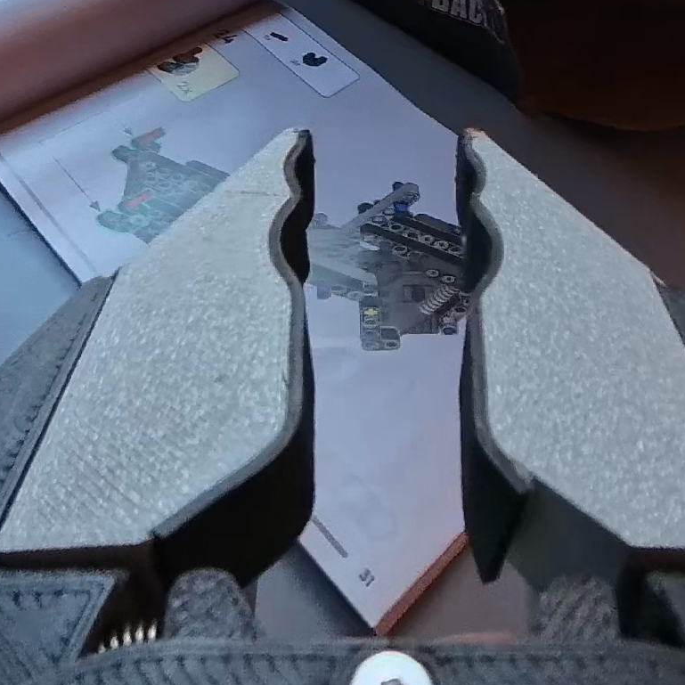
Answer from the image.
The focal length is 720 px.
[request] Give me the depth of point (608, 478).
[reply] 7.2cm
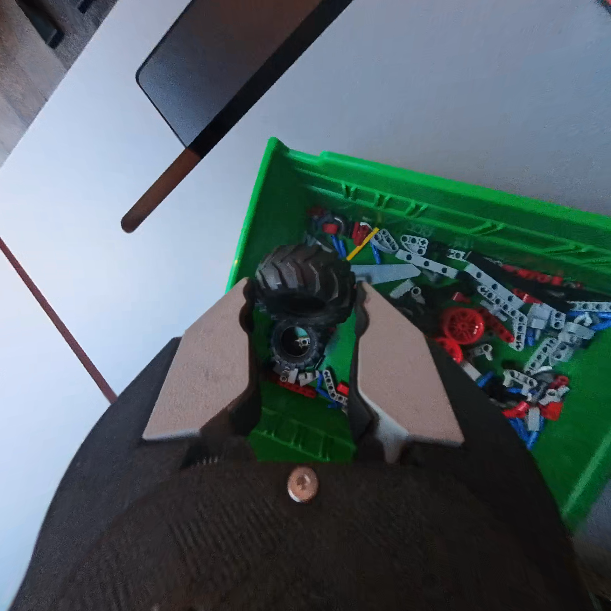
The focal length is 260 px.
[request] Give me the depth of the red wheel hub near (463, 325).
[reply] 21.7cm
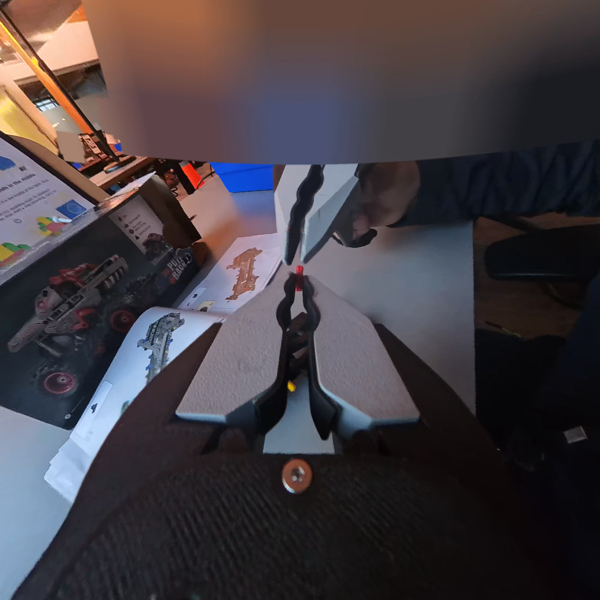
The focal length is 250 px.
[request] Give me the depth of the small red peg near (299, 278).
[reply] 13.5cm
